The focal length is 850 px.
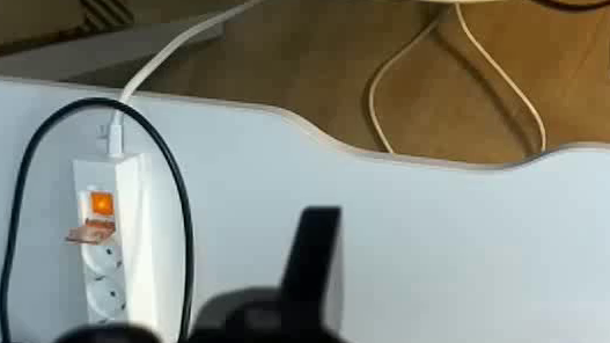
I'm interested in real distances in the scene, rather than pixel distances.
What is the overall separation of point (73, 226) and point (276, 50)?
73.1cm

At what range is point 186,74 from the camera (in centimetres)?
158.4

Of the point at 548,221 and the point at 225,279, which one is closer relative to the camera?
the point at 548,221

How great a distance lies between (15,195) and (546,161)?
508mm

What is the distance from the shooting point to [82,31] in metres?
1.524

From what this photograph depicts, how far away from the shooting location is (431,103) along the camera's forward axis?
1.417 metres

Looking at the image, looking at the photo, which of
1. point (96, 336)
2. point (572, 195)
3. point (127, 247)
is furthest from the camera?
point (127, 247)

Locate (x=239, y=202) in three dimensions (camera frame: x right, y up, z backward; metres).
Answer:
(-0.057, -0.027, -0.768)

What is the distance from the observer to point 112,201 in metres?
0.771

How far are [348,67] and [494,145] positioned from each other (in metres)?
0.283

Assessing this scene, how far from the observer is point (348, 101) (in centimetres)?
147.3

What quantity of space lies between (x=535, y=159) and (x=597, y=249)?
0.287 ft

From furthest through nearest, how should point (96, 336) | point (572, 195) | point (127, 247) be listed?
point (127, 247), point (572, 195), point (96, 336)

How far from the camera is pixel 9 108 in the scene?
32.91 inches

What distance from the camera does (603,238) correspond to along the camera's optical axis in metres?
0.647

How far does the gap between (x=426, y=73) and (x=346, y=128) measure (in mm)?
177

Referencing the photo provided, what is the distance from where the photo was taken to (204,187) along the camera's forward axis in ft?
2.548

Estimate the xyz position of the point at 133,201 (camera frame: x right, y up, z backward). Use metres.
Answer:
(-0.150, -0.026, -0.782)

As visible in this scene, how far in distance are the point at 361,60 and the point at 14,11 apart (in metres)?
0.550

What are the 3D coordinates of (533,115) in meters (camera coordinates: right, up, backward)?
(0.373, 0.092, -1.352)

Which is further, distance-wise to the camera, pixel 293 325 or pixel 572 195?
pixel 572 195

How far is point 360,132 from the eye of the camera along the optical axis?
4.857 feet
